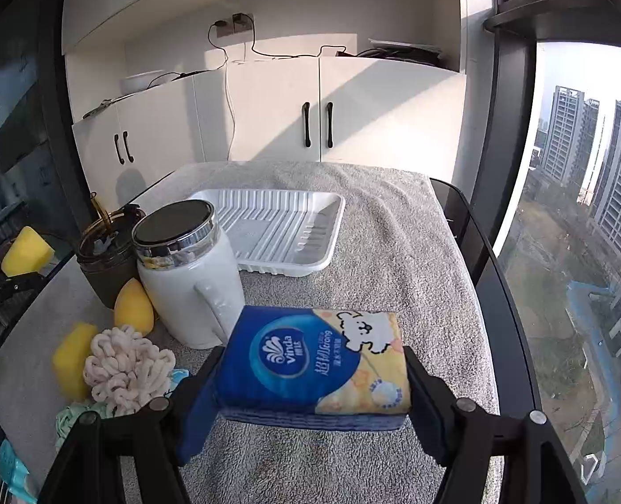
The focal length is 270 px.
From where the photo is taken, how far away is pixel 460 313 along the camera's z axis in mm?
264

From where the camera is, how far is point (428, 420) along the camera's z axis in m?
0.07

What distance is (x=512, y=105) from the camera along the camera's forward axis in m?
0.46

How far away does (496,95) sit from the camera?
0.47 metres

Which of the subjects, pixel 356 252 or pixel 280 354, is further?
pixel 356 252

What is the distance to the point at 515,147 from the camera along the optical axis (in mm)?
517

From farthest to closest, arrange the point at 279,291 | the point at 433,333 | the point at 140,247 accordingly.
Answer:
the point at 279,291 > the point at 433,333 > the point at 140,247

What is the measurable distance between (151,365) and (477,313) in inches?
12.78

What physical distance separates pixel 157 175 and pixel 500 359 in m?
1.11

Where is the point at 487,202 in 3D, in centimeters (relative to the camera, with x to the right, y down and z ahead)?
(49.5, -15.1, 63.8)

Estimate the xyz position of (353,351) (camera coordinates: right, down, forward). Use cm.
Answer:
(1.7, 3.8, 9.8)

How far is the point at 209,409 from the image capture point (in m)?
0.08

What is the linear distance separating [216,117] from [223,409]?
844mm

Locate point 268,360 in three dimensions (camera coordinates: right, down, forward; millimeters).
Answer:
(-16, 41, 96)

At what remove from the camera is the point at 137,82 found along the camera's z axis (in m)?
0.77

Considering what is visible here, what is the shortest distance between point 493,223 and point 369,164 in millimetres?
402

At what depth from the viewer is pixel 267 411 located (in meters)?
0.09

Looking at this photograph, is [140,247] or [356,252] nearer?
[140,247]

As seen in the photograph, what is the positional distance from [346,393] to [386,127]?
72.0 cm

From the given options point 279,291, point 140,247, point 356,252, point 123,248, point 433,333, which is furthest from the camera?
point 356,252

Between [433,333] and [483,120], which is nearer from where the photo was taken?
[433,333]

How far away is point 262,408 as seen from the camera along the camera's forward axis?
0.278 ft

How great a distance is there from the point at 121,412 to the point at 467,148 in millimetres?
855
